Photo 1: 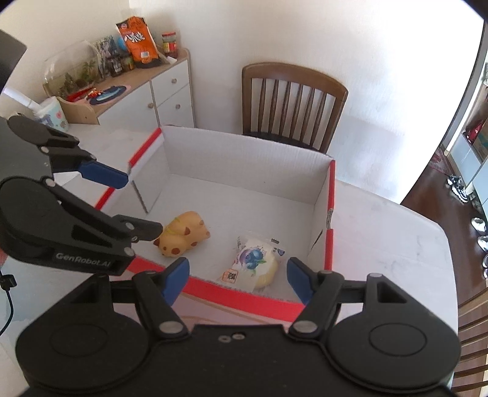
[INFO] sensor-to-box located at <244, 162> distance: 352 mm.
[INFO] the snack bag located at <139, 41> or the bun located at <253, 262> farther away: The snack bag.
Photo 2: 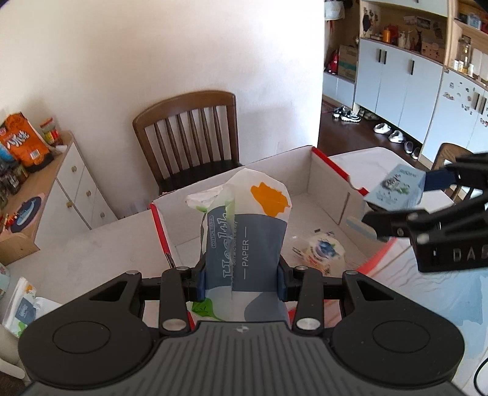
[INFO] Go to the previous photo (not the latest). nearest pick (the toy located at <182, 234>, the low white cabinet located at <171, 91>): The toy.
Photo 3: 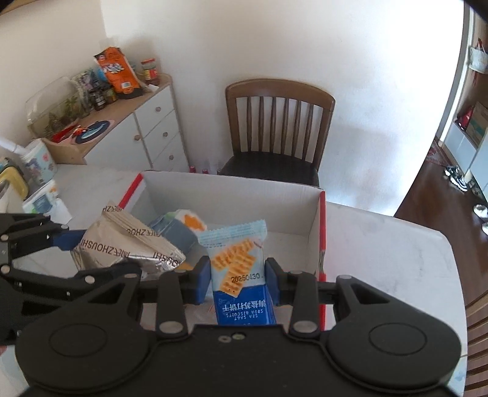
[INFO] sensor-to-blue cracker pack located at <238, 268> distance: 143 mm.
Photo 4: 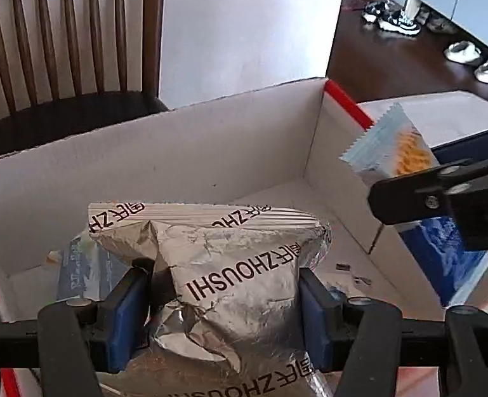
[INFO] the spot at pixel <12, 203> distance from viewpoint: 283 mm.
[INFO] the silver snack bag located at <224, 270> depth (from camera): 135 mm.
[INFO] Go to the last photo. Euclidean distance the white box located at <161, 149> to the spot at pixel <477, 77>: 2296 mm.
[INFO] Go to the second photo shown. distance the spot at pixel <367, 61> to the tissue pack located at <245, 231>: 2576 mm.
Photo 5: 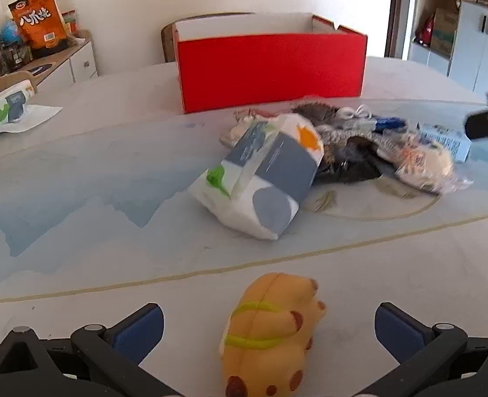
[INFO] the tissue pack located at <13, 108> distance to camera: 489 mm.
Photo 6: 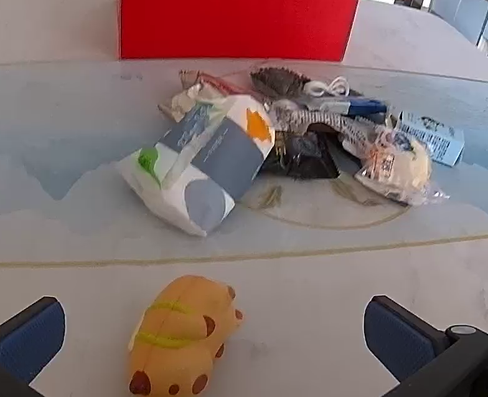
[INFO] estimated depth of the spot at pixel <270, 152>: 376 mm.
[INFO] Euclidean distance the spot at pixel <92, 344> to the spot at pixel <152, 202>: 111 mm.
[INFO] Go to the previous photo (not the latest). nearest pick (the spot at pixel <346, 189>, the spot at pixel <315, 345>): The spot at pixel <315, 345>.
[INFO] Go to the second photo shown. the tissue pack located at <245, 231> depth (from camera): 123 mm.
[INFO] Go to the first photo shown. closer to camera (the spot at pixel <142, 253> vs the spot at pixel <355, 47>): The spot at pixel <142, 253>.
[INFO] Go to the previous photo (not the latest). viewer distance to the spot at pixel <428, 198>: 294 mm.
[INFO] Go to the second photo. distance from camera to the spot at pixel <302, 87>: 1072 mm.
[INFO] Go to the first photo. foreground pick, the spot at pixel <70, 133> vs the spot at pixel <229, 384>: The spot at pixel <229, 384>.
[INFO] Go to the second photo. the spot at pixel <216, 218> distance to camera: 122 mm.
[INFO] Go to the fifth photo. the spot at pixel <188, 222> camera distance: 282 mm.
